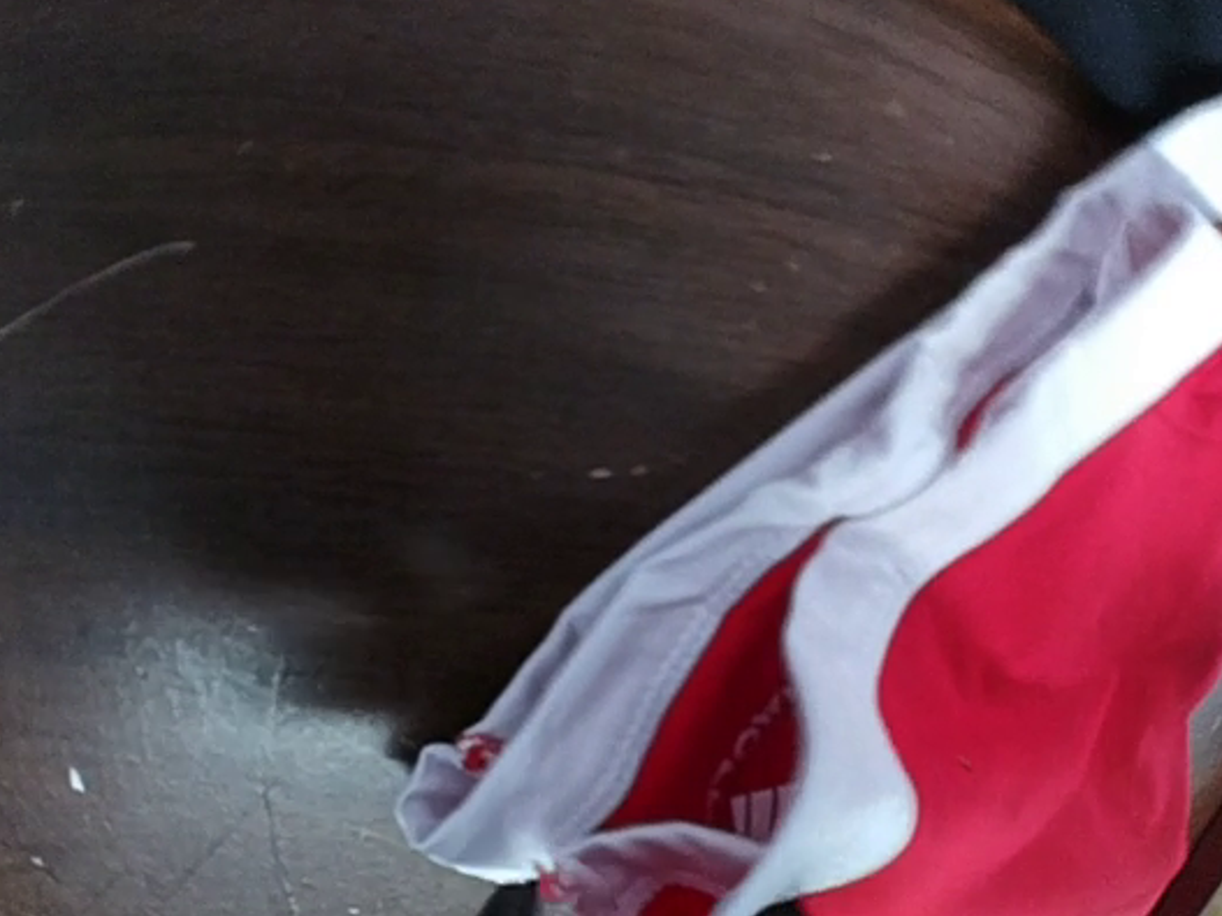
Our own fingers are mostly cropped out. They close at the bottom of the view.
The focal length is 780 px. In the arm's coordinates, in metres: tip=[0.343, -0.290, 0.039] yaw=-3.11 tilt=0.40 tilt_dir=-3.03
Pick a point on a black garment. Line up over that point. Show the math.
Black garment: at (1167, 19)
Where the gripper would land: (604, 840)
Offset right in the image ≈ 0.098 m
Offset up in the image ≈ 0.123 m
Image right, in the arm's axes = (cos(yaw), sin(yaw)) = (cos(-3.11), sin(-3.11)) = (-1.000, -0.032)
Image up, in the arm's axes = (-sin(yaw), cos(yaw)) = (0.032, -1.000)
Move = offset right × image right + offset up × image up = 0.098 × (-1.000, -0.032) + 0.123 × (0.032, -1.000) = (-0.094, -0.126) m
Target = tip + move = (0.343, -0.290) + (-0.094, -0.126) = (0.249, -0.416) m
Distance to move = √((-0.094)² + (-0.126)²) = 0.157 m
Lined up before moving (within 0.02 m)? 0.157 ≥ 0.02, so no
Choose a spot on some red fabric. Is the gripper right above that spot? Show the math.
Red fabric: at (1049, 666)
Where the gripper would land: (604, 840)
Offset right in the image ≈ 0.086 m
Offset up in the image ≈ 0.007 m
Image right, in the arm's axes = (cos(yaw), sin(yaw)) = (cos(-3.11), sin(-3.11)) = (-1.000, -0.032)
Image up, in the arm's axes = (-sin(yaw), cos(yaw)) = (0.032, -1.000)
Move = offset right × image right + offset up × image up = 0.086 × (-1.000, -0.032) + 0.007 × (0.032, -1.000) = (-0.086, -0.010) m
Target = tip + move = (0.343, -0.290) + (-0.086, -0.010) = (0.257, -0.300) m
Distance to move = √((-0.086)² + (-0.010)²) = 0.087 m
Lined up (within 0.02 m)? 0.087 ≥ 0.02, so no
